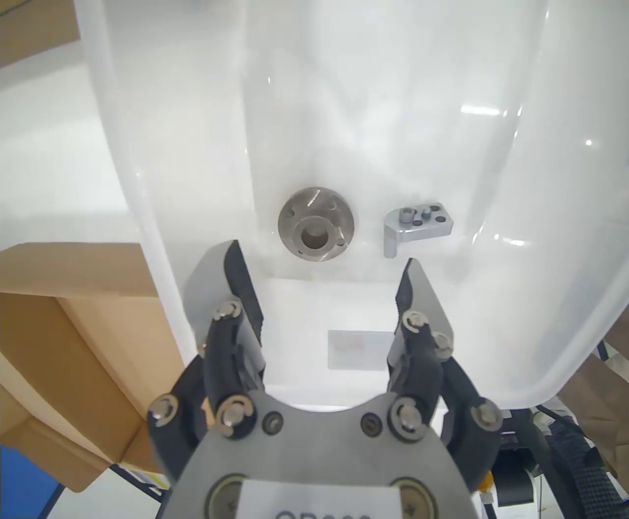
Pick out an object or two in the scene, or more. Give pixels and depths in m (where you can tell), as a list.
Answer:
- clear plastic bin (392, 97)
- round grey flange (316, 229): 0.166 m
- L-shaped bracket (417, 225): 0.149 m

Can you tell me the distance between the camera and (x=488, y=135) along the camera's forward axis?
141 mm

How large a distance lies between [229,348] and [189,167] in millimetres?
134

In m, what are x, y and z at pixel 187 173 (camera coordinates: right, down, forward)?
(-0.085, -0.060, 0.159)

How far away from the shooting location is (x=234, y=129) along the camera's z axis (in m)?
0.145

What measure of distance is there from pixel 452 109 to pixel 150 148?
193mm

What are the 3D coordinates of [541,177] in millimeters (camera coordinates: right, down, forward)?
(158, -57, 151)

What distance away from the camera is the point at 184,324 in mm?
110

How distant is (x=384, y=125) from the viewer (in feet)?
0.464

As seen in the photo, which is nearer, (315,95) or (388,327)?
(315,95)

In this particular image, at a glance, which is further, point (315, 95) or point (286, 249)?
point (286, 249)

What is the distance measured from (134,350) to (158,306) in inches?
3.40

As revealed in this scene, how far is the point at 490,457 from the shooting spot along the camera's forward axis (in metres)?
0.059

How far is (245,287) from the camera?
0.110m

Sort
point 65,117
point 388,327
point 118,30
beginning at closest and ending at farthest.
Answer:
point 118,30
point 65,117
point 388,327

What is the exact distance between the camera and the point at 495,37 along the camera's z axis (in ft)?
0.380

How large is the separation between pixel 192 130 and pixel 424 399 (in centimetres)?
18.1

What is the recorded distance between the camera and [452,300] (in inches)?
8.03
